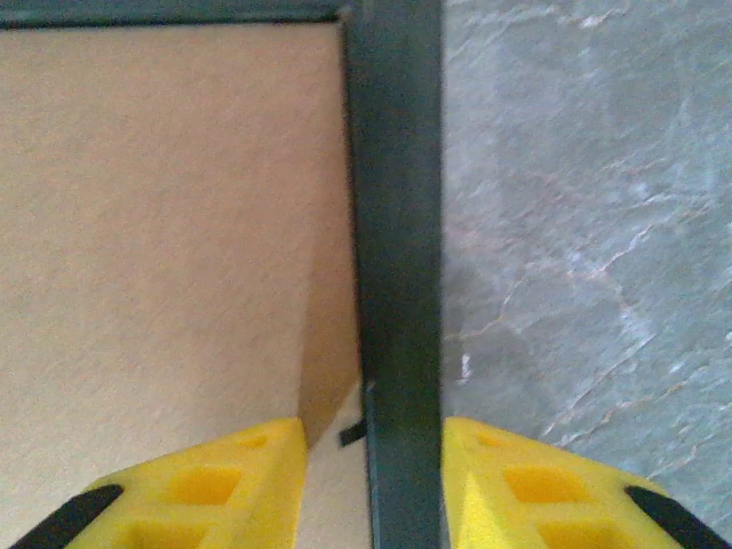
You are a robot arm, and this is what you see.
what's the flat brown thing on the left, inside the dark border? a brown backing board, looks like fibreboard or cardboard
Depth to the point at [332, 503], please. I need it in mm. Number only. 111
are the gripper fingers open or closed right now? They're open, with a clear gap between them.
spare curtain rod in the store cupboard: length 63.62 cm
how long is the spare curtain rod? The spare curtain rod is noted as 63.62 cm long.
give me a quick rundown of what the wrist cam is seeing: Two yellow gripper fingers with black parts come in from the bottom edge. Between and beyond them is a dark frame edge around a flat brown panel on the left, with a grey veined, marble-look surface on the right.
